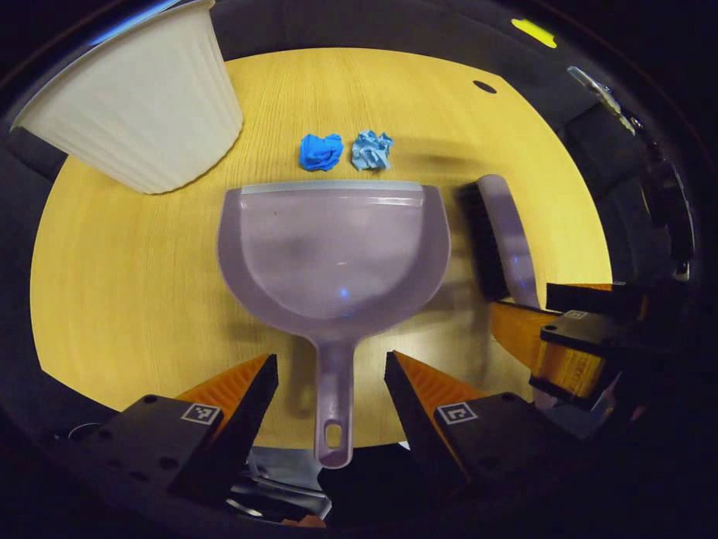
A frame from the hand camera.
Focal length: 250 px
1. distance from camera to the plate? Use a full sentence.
There isn't a plate in this view.
2. Estimate, in the real 3D scene, the distance from the dustpan seen at column 334, row 251 to pixel column 282, row 426. Use a full sentence.
Between the dustpan seen at column 334, row 251 and pixel column 282, row 426, the distance is 9.0 inches.
3. Which one is farther, camera-wise: pixel column 155, row 161 or pixel column 410, row 412? Use a full sentence.
Seen from the camera, of pixel column 155, row 161 and pixel column 410, row 412 the further one is pixel column 155, row 161.
